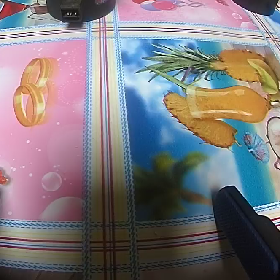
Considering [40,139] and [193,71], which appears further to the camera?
[193,71]

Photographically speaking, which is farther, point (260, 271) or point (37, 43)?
point (37, 43)

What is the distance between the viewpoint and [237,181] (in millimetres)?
131

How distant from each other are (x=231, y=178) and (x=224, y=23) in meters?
0.144

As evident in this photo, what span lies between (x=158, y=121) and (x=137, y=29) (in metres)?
0.086

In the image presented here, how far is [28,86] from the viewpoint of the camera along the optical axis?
0.147m

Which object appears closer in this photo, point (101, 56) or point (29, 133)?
point (29, 133)

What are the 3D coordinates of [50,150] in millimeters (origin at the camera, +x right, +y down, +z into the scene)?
(-46, 6, 128)

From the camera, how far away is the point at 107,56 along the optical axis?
0.548ft

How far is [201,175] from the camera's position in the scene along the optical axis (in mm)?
130

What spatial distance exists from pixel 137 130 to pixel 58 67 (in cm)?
6.8

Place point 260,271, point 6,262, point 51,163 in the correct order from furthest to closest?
1. point 51,163
2. point 6,262
3. point 260,271

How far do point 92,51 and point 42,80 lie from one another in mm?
40

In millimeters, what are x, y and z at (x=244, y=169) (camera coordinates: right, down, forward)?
(58, 17, 134)

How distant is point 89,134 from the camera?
5.32 inches

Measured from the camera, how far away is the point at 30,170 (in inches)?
4.76

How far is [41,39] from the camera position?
17.1 cm

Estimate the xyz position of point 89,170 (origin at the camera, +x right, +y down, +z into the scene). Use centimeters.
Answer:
(-2.5, 1.5, 12.5)

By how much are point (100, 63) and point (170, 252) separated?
0.398ft

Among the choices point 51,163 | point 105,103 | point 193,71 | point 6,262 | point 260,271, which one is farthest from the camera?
point 193,71

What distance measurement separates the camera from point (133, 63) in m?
0.166

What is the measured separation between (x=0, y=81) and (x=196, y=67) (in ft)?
0.431

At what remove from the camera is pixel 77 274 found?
0.326 feet
